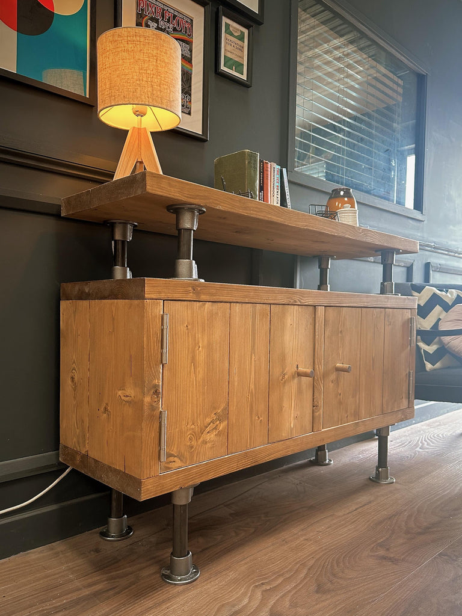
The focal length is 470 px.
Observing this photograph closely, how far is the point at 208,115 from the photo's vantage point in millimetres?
1656

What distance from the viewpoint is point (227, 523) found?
142cm

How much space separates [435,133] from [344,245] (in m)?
1.90

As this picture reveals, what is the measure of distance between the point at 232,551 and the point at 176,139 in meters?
1.27

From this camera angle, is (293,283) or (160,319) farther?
(293,283)

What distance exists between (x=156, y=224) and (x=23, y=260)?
376mm

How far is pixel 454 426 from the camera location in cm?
273

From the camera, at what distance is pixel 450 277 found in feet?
11.2

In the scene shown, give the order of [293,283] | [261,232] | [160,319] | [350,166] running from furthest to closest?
[350,166]
[293,283]
[261,232]
[160,319]

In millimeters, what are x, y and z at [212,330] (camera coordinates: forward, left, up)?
(1118, 45, -54)

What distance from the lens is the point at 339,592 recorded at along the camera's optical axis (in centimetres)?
107

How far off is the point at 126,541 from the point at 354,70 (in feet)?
8.10

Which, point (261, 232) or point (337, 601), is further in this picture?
point (261, 232)

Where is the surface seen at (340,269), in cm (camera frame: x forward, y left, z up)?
(231, -54, 19)

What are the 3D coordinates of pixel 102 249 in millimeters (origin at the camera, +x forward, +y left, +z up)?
(1396, 381, 174)

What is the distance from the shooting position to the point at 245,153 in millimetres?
1467

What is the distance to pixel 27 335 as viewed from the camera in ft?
4.11

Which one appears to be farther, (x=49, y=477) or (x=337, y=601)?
(x=49, y=477)

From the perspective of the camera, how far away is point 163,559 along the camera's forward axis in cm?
120

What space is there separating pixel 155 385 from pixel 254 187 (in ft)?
2.50

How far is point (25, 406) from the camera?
1250 millimetres

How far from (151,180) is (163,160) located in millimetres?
589

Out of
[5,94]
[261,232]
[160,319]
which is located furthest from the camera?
[261,232]
